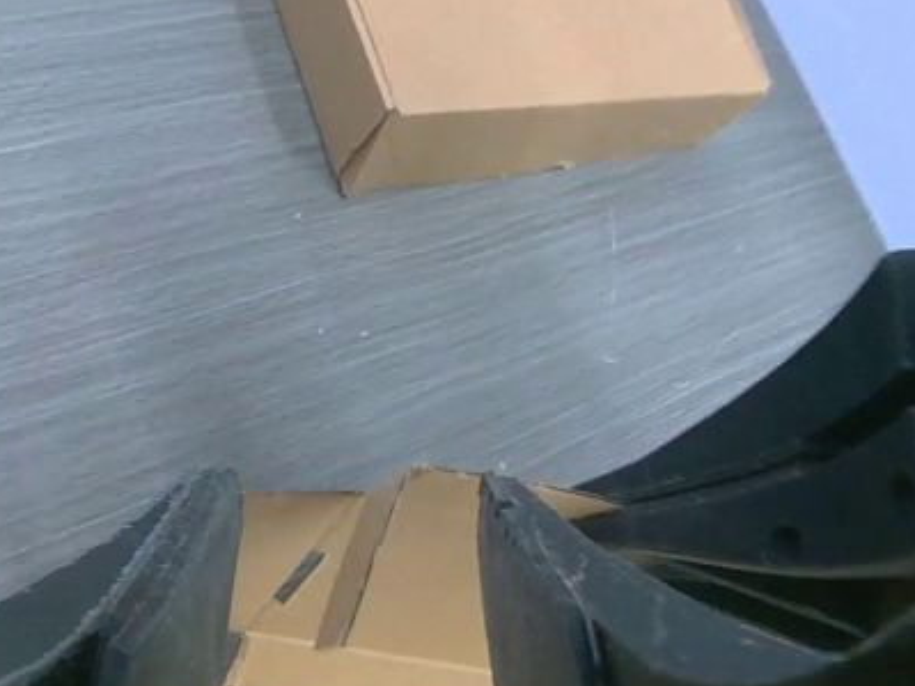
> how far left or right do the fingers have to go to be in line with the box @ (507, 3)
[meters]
right: 0.070
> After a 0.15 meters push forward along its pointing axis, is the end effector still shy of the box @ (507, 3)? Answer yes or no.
Yes.
